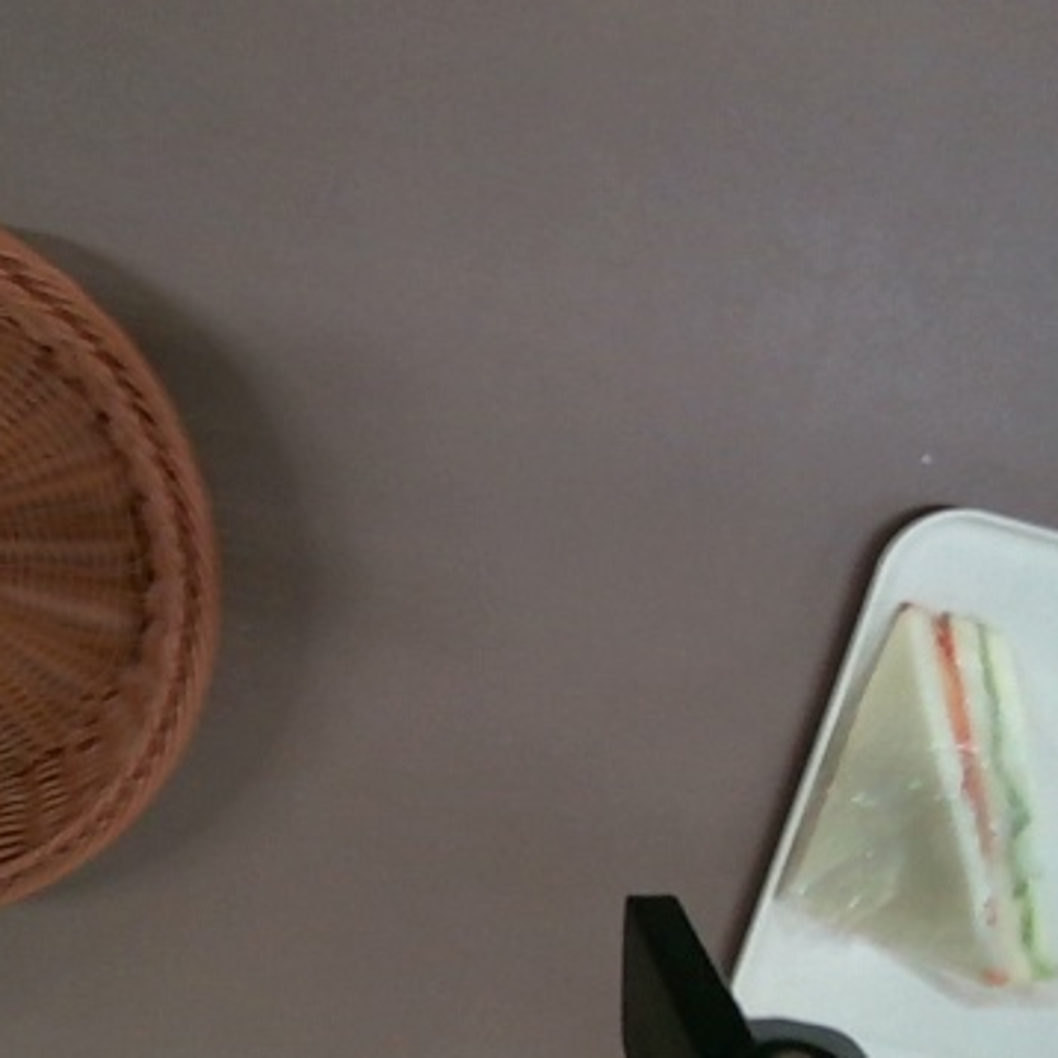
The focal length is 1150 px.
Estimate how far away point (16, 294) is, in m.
0.42
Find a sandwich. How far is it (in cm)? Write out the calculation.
Location: (911, 858)
Edges: (908, 960), (1012, 668)
Span in pixels = √((1012 - 908)² + (960 - 668)²) = 310 px
True span ≈ 14.2 cm
Depth = focal length × true span / span in pixels = 1150 × 14.2 / 310 = 52.7 cm
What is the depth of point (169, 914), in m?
0.52
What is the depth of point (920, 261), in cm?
46.5
